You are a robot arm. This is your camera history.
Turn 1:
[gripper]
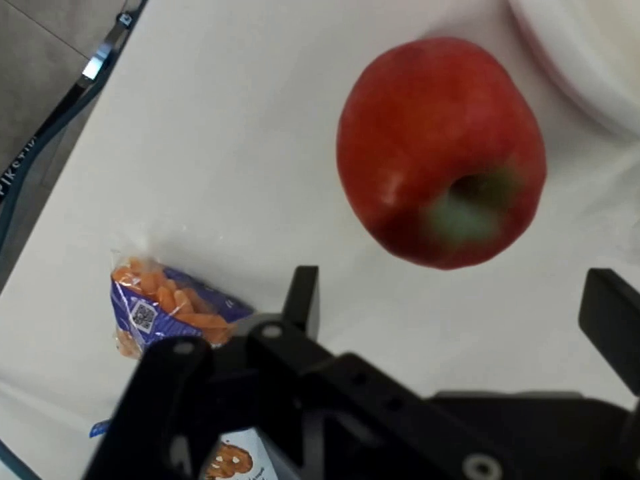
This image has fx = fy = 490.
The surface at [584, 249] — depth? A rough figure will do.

around 22 centimetres

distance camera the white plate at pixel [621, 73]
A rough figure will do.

around 16 centimetres

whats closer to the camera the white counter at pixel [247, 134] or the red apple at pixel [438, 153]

the red apple

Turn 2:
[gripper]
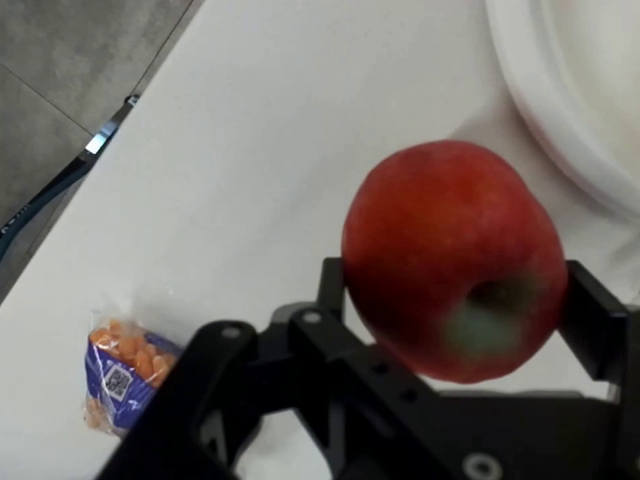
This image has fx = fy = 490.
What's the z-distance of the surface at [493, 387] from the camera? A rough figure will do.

around 24 centimetres

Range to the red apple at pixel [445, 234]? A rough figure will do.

around 12 centimetres

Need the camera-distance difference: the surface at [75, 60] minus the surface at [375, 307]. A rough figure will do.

around 106 centimetres

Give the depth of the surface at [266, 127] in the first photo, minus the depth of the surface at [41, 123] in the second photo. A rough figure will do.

-107 centimetres

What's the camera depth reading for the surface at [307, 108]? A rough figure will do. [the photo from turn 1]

around 20 centimetres

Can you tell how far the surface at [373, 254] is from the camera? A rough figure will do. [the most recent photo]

around 13 centimetres

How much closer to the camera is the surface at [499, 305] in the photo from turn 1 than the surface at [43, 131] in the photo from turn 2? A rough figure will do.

103 centimetres

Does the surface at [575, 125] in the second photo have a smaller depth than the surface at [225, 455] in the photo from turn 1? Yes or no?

yes

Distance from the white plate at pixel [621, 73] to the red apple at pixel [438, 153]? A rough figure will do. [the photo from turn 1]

around 8 centimetres

